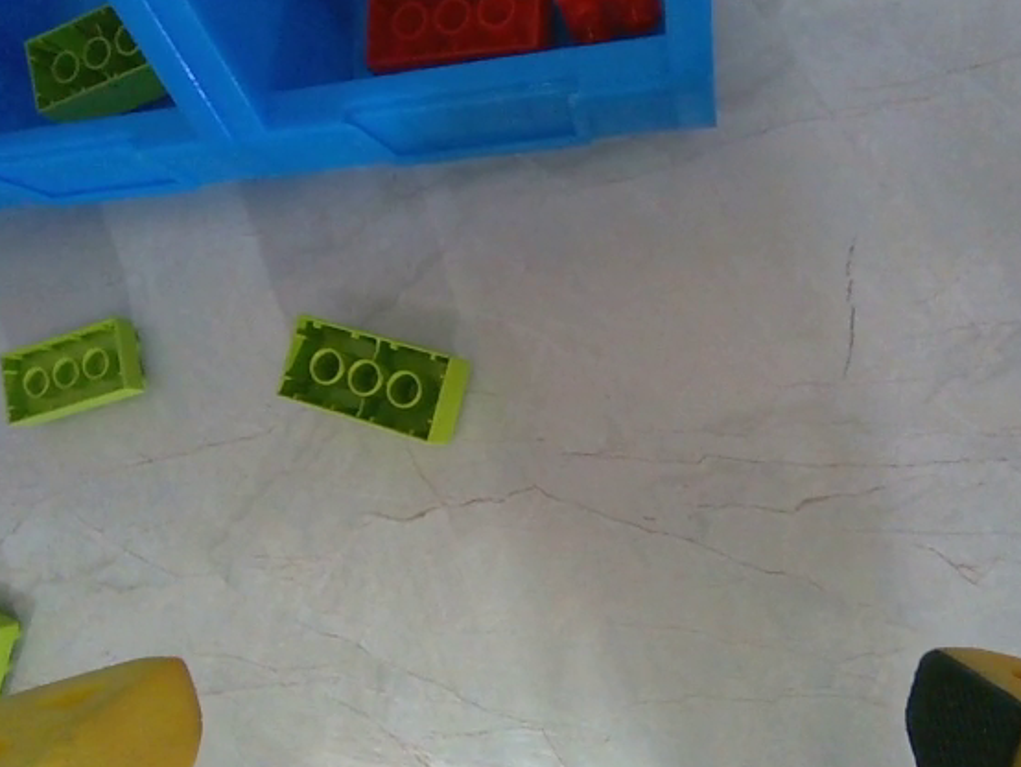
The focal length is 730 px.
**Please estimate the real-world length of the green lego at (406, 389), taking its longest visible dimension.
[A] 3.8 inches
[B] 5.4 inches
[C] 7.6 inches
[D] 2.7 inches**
D

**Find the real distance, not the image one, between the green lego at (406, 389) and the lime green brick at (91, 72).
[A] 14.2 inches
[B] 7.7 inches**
B

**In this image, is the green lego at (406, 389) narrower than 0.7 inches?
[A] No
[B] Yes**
A

